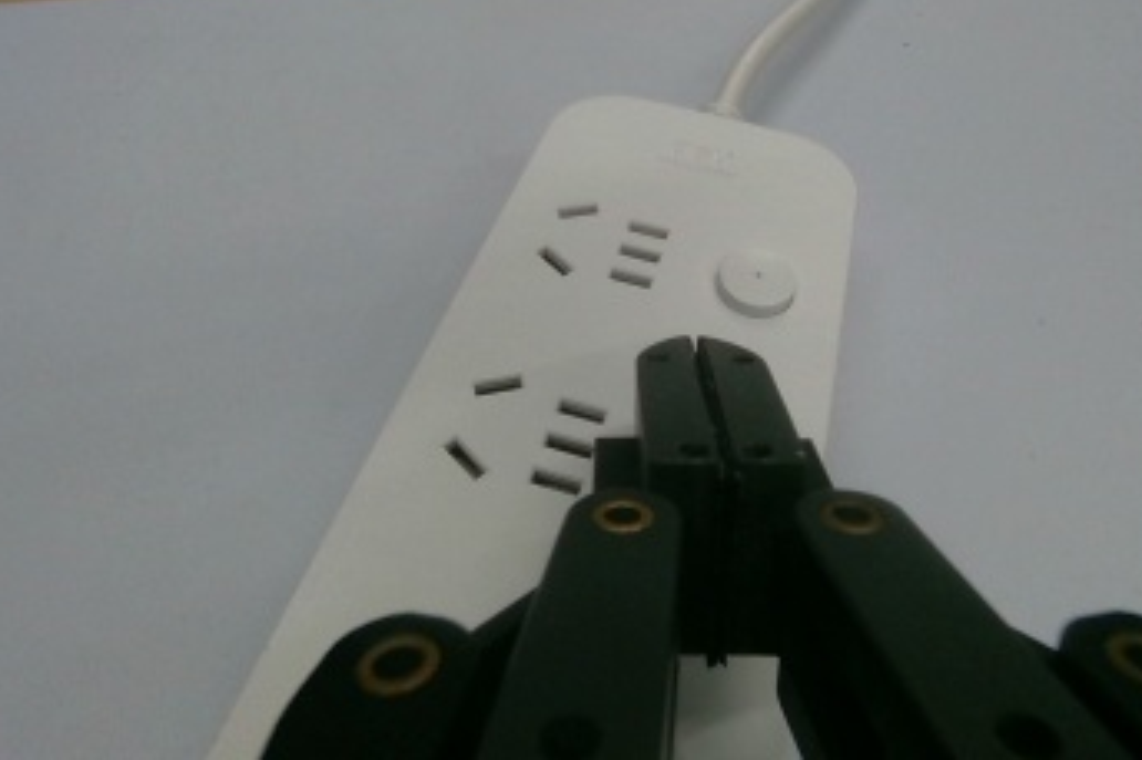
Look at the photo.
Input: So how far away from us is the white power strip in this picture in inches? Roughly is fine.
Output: 5in
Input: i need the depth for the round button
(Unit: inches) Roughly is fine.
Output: 5in
